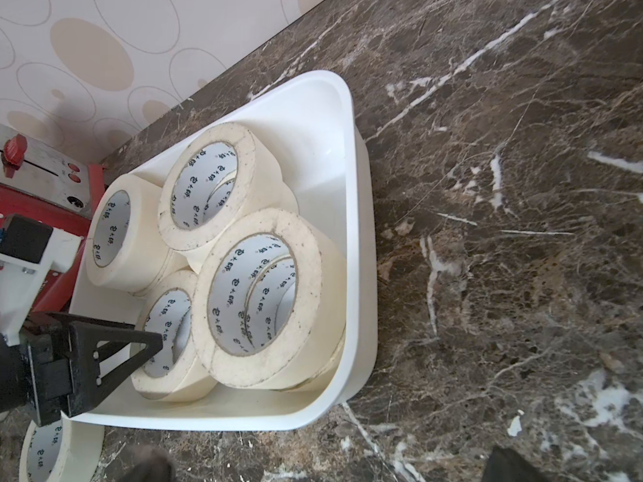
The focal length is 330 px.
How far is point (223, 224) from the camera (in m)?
0.257
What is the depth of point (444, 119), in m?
0.270
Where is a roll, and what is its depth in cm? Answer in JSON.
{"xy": [241, 176], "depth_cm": 26.1}
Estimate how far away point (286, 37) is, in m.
0.419
